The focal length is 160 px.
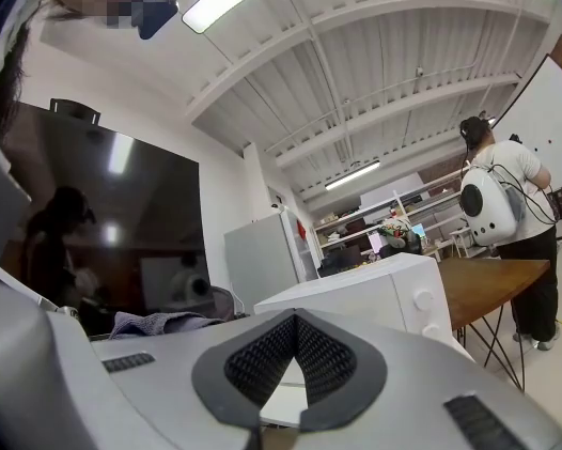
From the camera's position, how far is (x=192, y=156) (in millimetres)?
1335

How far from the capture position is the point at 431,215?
11.295 ft

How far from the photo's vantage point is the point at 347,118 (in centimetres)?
207.5

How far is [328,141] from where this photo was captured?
7.385ft

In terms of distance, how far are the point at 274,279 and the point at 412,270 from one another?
2.918 feet

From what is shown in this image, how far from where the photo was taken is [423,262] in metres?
0.240

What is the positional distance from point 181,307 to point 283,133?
2359 mm

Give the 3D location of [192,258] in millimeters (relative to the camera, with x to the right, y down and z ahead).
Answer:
(-352, 131, 602)

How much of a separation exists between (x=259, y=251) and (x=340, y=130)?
2.196 meters

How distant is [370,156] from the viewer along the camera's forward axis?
319.1 centimetres

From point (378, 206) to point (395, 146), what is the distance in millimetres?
1479

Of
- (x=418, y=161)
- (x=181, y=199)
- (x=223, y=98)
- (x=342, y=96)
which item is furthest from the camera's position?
(x=418, y=161)

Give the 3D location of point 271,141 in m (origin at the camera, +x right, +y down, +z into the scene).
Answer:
(-0.151, -1.253, 2.274)

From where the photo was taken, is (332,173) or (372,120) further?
(332,173)

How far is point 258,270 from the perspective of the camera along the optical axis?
1.090 m

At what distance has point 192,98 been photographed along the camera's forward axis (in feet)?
4.503

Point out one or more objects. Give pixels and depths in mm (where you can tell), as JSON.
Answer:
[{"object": "cloth", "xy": [156, 322]}, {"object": "microwave", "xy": [378, 292], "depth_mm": 275}]

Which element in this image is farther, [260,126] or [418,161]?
[418,161]
